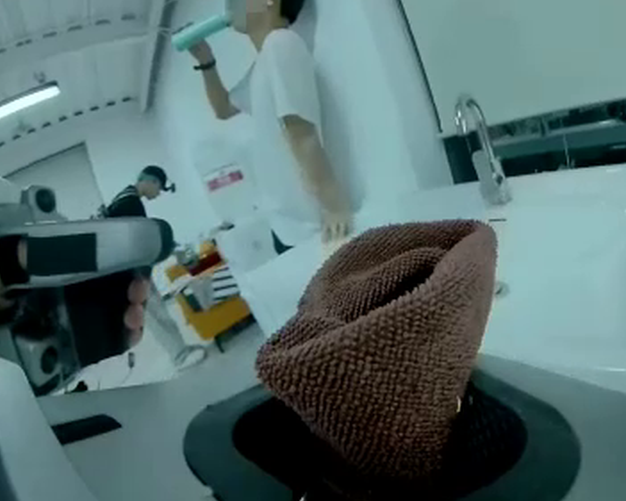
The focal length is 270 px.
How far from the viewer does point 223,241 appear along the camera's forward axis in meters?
1.433

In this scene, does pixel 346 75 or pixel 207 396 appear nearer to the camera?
pixel 346 75

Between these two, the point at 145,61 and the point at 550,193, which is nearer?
the point at 550,193

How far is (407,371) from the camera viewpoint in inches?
2.23

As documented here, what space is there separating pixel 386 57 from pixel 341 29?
18.9cm

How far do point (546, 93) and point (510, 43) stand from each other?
0.569 feet

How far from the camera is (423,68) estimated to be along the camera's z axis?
716 millimetres

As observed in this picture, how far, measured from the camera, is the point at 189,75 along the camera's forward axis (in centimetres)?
184.8

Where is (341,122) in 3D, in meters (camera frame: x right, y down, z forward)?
(0.086, -0.441, 0.865)

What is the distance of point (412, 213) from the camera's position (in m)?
0.674

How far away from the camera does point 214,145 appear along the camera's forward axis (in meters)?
1.437

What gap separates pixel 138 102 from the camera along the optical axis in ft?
10.814

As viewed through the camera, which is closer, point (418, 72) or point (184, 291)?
point (418, 72)

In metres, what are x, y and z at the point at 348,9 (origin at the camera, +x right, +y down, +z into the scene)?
(0.072, -0.729, 0.635)

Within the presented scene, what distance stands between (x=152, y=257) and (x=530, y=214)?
0.550 meters

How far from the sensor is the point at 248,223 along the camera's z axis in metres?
1.467

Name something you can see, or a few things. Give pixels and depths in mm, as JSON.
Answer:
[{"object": "cloth", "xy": [387, 323], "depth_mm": 56}]

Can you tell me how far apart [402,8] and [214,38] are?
4.305ft
